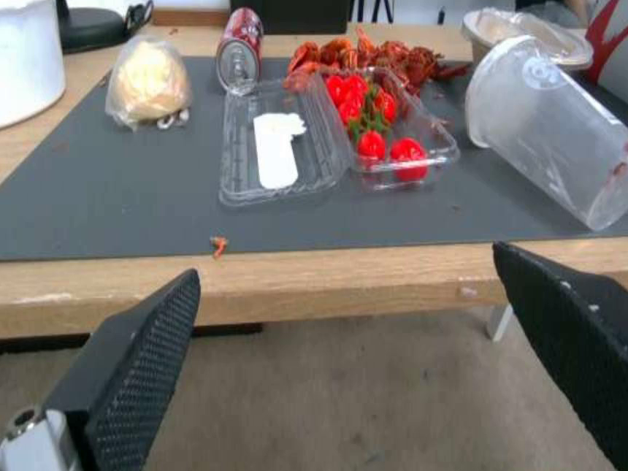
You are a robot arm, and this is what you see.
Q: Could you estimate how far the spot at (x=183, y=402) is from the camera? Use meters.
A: about 1.008 meters
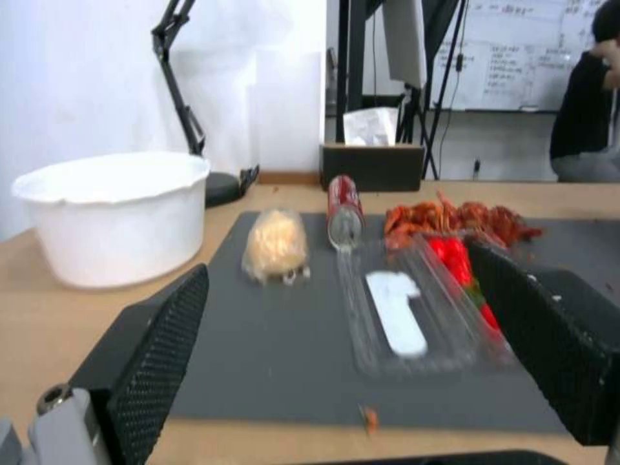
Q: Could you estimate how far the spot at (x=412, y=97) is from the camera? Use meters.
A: about 2.038 meters
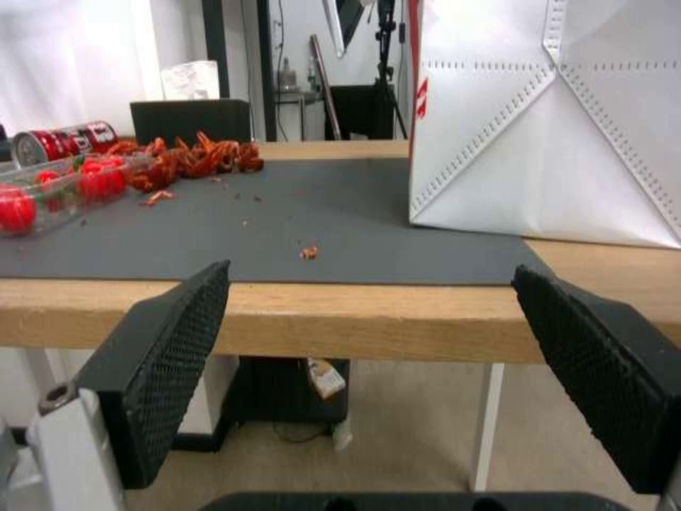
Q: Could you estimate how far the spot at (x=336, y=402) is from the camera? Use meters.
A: about 1.207 meters
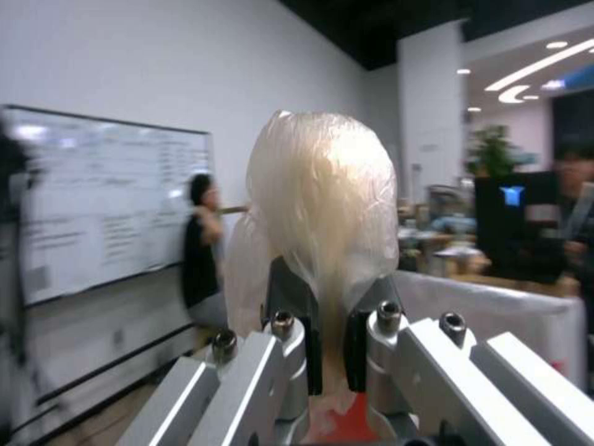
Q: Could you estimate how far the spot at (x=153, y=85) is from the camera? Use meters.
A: about 2.238 meters
